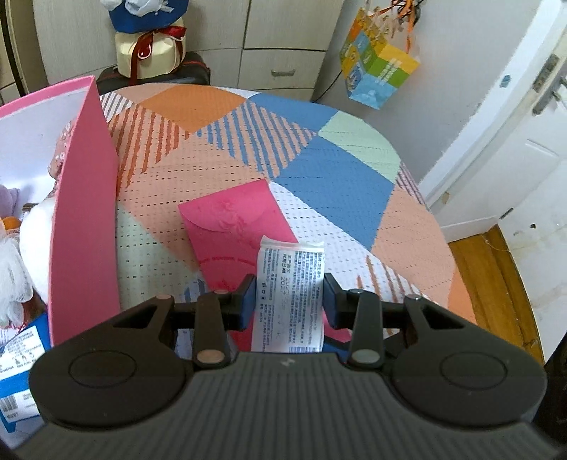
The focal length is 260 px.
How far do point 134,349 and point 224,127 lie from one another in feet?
0.989

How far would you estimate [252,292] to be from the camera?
5.23 inches

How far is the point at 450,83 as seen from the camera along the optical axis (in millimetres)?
467

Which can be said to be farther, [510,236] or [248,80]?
[510,236]

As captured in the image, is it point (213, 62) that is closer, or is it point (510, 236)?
point (213, 62)

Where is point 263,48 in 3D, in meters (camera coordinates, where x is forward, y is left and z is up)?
(0.803, 0.079, 0.604)

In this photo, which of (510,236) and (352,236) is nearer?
(352,236)

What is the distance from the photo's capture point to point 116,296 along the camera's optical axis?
0.557 feet

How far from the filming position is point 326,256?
0.806 ft

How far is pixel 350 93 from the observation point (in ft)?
2.070

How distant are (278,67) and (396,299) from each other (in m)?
0.942

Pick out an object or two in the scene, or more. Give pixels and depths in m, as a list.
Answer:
- open pink box (85,198): 0.139 m
- patterned tablecloth (340,177): 0.309 m
- colourful gift bag (377,67): 0.540 m
- pink envelope (234,219): 0.235 m
- white printed packet (290,287): 0.144 m

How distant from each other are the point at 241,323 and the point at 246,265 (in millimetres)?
114

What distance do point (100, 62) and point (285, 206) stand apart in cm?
81.6

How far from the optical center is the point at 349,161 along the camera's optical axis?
33.0 centimetres

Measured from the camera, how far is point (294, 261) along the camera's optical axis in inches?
5.86

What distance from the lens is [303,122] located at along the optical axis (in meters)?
0.358

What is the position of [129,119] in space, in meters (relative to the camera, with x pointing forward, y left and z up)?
(0.286, 0.205, 0.129)
